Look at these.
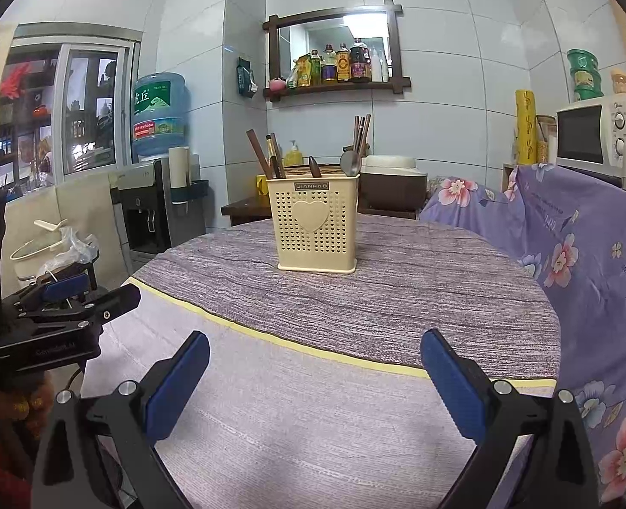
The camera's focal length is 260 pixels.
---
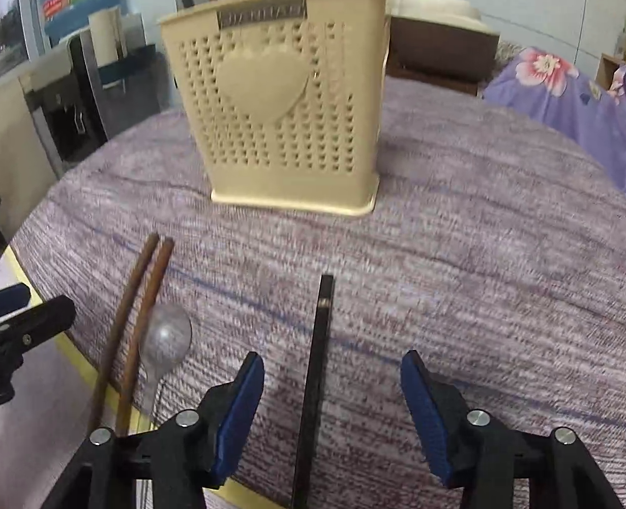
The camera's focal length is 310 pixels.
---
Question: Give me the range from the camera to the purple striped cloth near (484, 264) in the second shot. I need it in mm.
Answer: 182

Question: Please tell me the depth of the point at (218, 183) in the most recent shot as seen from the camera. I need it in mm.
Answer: 238

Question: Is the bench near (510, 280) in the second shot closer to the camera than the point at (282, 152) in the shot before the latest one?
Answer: yes

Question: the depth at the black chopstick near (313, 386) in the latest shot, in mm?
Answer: 138

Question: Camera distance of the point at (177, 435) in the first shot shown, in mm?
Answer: 156

